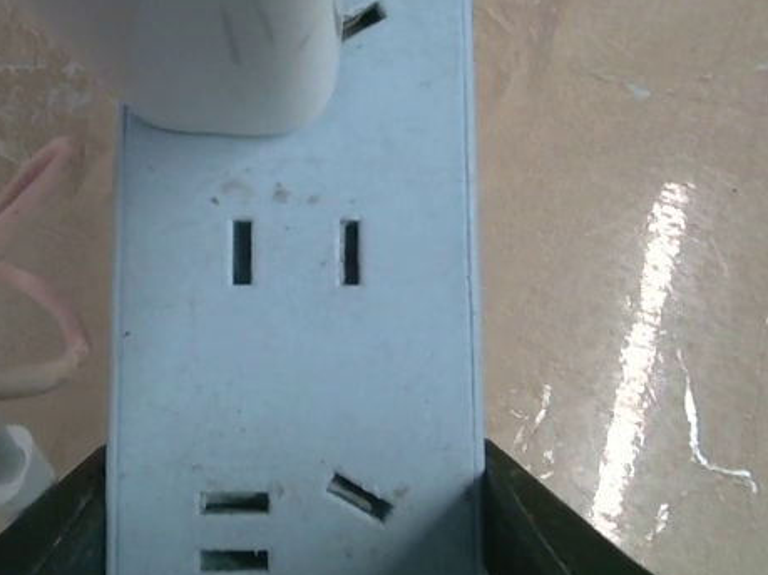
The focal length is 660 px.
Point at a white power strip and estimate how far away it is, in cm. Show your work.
Pixel: (295, 473)
Edges: (117, 249), (476, 249)
Apparent size = 476 − 117 = 359 px
True size ≈ 4.2 cm
Distance from the camera = focal length × true size / apparent size = 660 × 4.2 / 359 = 7.7 cm
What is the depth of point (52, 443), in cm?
17.0
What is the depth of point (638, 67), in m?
0.204
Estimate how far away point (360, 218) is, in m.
0.077
